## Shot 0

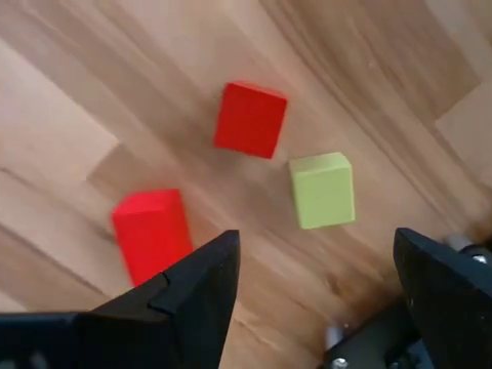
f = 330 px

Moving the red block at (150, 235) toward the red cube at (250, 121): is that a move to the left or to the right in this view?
right

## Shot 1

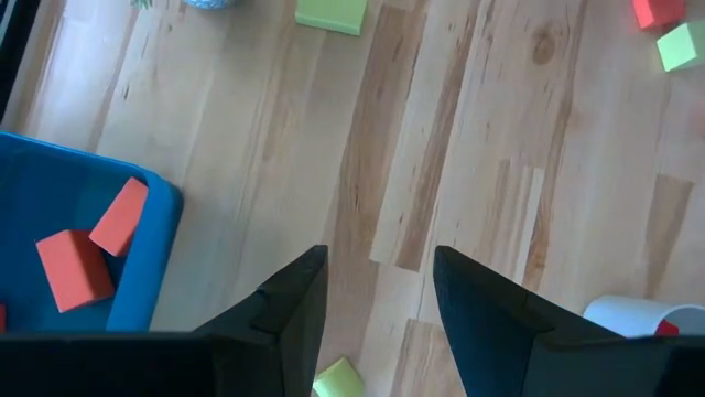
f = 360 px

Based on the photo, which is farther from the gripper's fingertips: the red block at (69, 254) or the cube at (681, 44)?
cube

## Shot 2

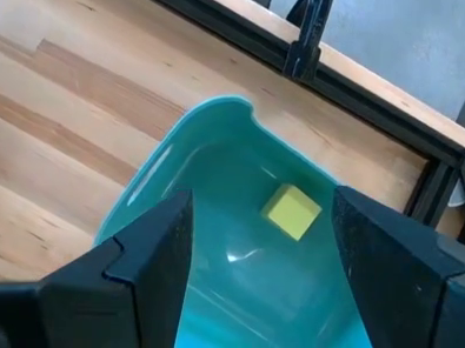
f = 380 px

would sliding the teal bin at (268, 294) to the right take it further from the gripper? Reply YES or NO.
YES

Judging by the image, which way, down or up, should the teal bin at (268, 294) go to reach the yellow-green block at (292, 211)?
up

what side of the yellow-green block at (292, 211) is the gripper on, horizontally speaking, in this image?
left

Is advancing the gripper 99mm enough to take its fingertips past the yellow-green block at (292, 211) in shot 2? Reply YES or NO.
NO

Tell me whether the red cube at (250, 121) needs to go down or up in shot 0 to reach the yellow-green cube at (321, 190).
down

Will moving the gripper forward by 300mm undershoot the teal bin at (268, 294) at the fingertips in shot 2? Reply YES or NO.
NO

